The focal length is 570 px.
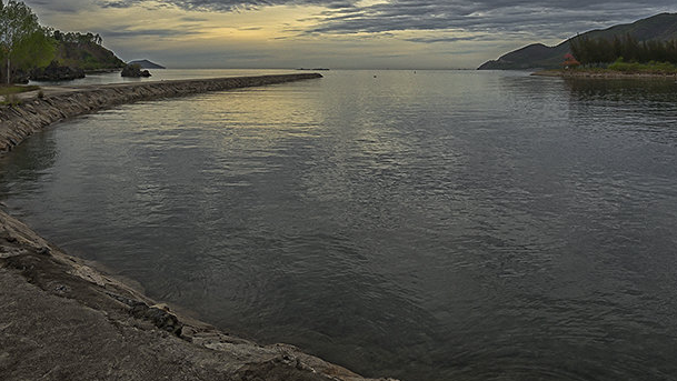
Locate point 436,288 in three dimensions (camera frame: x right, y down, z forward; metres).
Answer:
(2.14, 2.06, 12.08)

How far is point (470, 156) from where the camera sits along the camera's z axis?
28590 mm

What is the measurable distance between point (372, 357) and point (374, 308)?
183 cm

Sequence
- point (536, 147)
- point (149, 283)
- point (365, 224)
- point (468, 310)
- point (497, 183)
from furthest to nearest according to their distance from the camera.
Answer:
point (536, 147)
point (497, 183)
point (365, 224)
point (149, 283)
point (468, 310)

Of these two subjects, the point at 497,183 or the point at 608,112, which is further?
the point at 608,112

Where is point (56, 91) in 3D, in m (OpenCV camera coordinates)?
(-29.61, -11.14, 69.41)

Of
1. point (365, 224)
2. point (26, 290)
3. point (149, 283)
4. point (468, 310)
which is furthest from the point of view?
point (365, 224)

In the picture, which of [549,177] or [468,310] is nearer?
[468,310]

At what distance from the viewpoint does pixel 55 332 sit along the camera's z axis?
300 inches

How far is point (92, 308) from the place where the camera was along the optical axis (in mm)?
8562

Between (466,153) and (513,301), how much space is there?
1910cm

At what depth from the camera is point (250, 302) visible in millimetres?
12117

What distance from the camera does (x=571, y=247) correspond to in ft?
45.0

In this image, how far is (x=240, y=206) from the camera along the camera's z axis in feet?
65.8

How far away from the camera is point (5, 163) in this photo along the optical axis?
30.3 metres

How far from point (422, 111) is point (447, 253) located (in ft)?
157

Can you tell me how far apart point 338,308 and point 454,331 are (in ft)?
8.08

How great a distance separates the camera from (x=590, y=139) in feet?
107

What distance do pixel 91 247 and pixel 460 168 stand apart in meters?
14.8

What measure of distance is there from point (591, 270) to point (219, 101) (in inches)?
2851

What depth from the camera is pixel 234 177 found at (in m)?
25.3

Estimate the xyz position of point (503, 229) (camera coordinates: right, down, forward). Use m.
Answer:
(4.70, 1.12, 15.63)

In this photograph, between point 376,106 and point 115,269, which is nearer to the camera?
point 115,269
